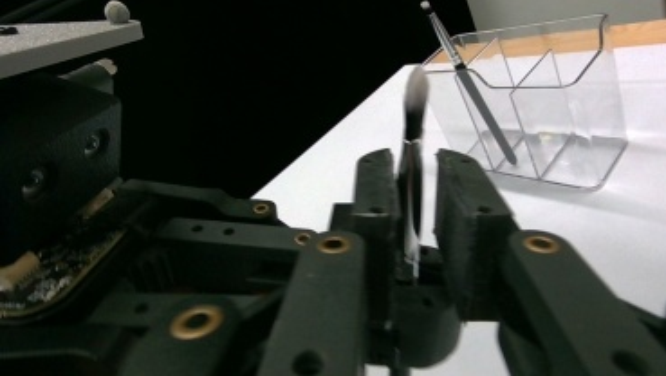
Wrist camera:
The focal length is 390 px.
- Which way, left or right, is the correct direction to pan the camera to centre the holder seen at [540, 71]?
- Right
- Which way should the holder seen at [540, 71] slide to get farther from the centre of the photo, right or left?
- Right
